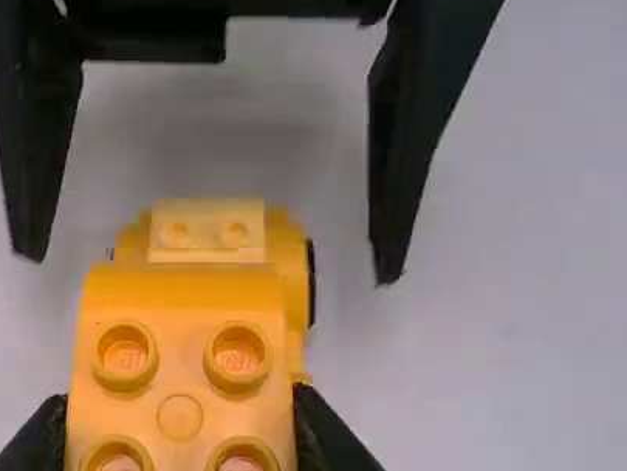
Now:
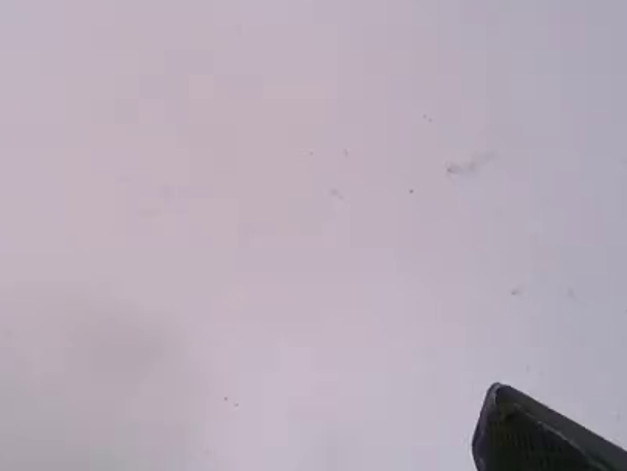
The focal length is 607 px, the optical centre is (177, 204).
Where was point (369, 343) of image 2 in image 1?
out of view
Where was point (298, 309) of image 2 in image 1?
out of view
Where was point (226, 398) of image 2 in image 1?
out of view
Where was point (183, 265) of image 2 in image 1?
out of view
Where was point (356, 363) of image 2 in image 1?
out of view
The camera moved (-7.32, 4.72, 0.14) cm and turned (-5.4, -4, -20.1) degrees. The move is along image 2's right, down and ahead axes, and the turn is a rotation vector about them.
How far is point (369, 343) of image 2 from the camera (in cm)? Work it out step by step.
Same point in image 1: out of view, so can't triangulate
Depth by eye ≈ 15.7 cm
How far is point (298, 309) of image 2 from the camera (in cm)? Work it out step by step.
Same point in image 1: out of view, so can't triangulate
Depth by eye ≈ 16.1 cm
